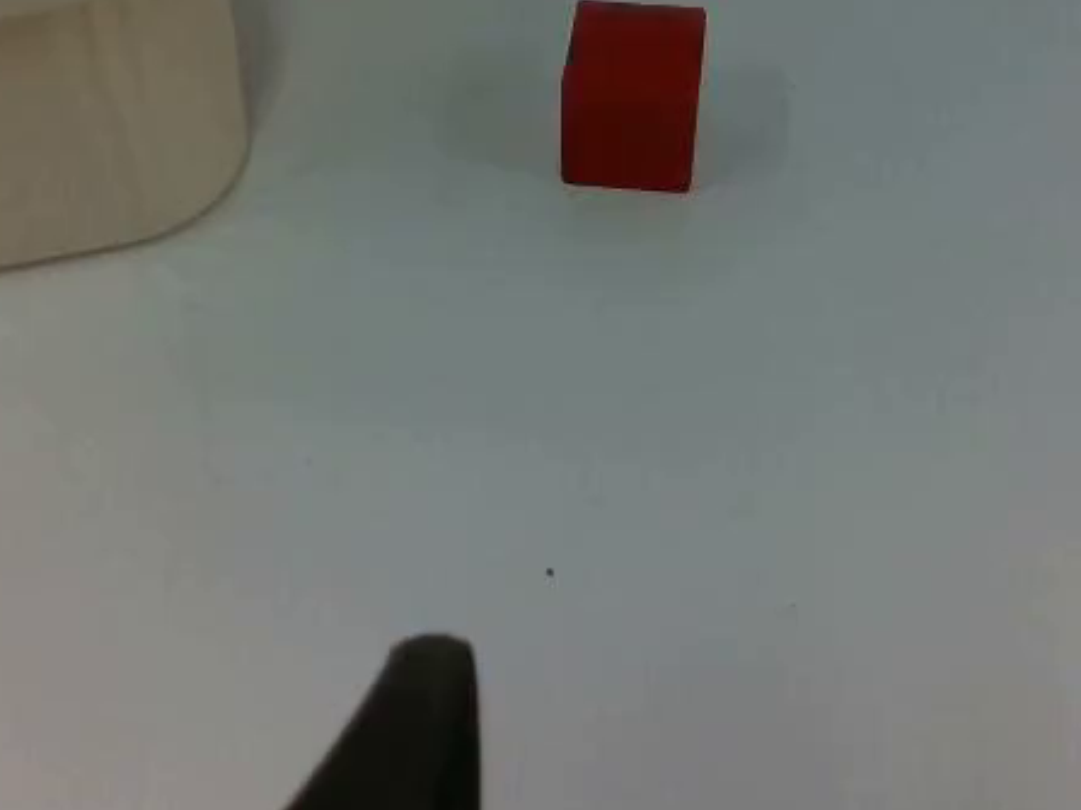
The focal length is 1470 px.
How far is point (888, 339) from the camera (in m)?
0.499
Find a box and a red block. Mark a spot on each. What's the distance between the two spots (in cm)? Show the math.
Box: at (1, 129), depth ≈ 47.0 cm
Red block: at (634, 95), depth ≈ 51.2 cm
Difference across the image ≈ 20.4 cm
Depth difference = 51.2 − 47.0 = 4.2 cm
Straight-line distance = √(difference across the image² + depth difference²) = √(20.4² + 4.2²) = 20.8 cm
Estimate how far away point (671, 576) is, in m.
0.439
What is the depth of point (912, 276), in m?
0.517
